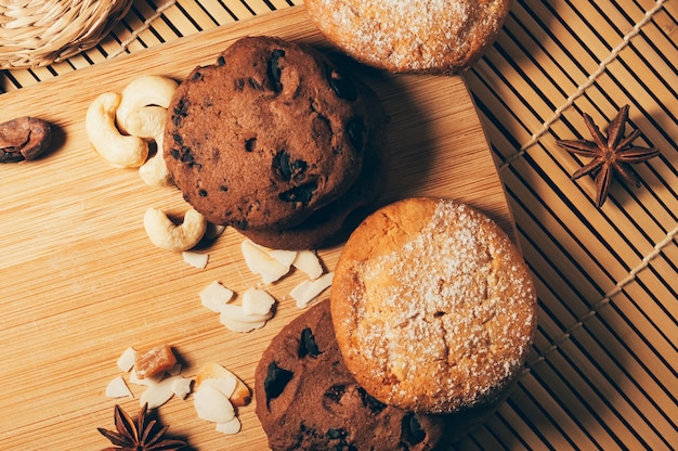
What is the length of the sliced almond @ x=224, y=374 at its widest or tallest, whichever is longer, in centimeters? 1.8 centimeters
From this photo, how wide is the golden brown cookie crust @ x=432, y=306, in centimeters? 6.1 centimeters
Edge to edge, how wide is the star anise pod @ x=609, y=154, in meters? 0.029 meters
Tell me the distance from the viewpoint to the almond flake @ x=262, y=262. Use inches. 11.9 inches
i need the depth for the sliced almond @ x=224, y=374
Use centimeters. 30.5 centimeters
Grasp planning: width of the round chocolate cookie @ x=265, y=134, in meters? 0.061 meters
